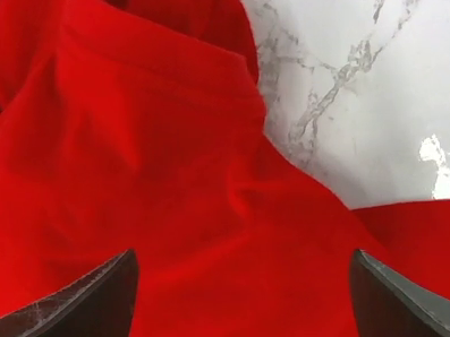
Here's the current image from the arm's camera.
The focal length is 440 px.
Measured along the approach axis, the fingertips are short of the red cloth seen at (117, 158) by 63mm.
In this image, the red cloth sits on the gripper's left.
